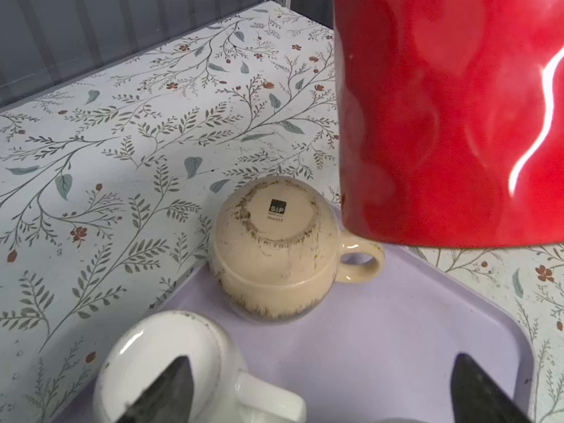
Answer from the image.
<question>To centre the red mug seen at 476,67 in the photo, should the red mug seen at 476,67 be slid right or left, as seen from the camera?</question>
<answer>Left</answer>
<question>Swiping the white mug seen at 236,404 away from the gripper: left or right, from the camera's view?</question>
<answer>Left</answer>
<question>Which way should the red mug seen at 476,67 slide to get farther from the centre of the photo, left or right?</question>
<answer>Right</answer>
